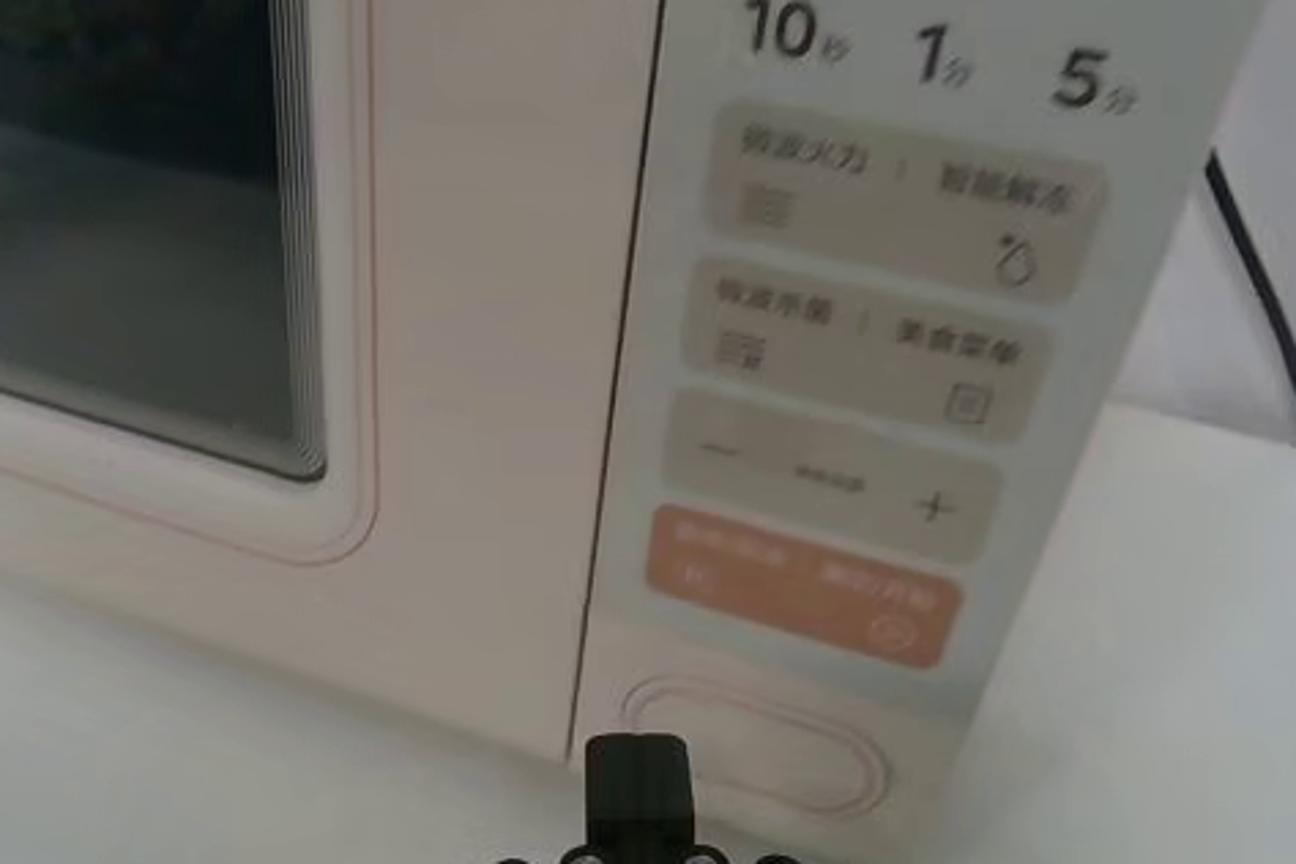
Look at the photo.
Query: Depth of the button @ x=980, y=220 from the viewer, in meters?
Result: 0.16
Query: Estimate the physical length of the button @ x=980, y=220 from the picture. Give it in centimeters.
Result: 6
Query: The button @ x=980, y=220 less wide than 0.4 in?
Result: No
